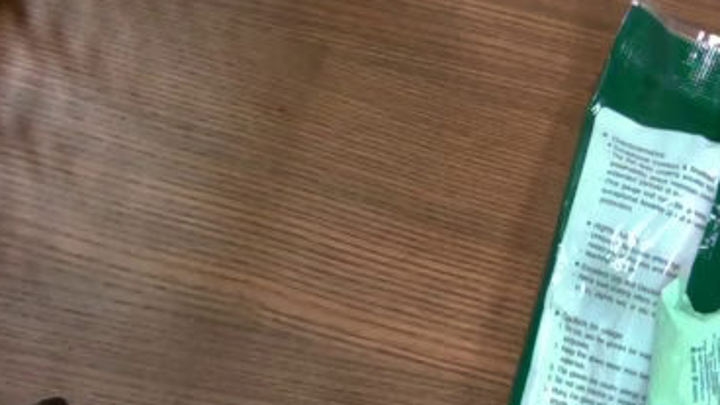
### What's the depth of the point at 38,108 in this frame, in centimetres? Reply in plain English.
Measured from the camera, the point at 38,108 is 23.7 centimetres away.

### Compute the depth of the point at 683,153 in camera coordinates. Measure in centimetres. Reply in plain English.
From the viewpoint of this photo, the point at 683,153 is 21.9 centimetres away.

### Compute the depth of the point at 290,188 in camera coordinates. Measure in centimetres. Reply in plain English.
In camera coordinates, the point at 290,188 has a depth of 23.3 centimetres.

### How far off is the point at 339,18 from whoever took this picture, in centimetres? Reply in plain English.
The distance from the camera to the point at 339,18 comes out to 24.3 centimetres.

### how far is it the point at 339,18 to the point at 321,32
Measure in centimetres. Reply in plain English.
The 3D distance between the point at 339,18 and the point at 321,32 comes to 0.9 centimetres.

### How far does the point at 314,312 lie from the point of view of this shot, in centimetres? Reply in plain English.
Relative to the camera, the point at 314,312 sits at a depth of 22.6 centimetres.

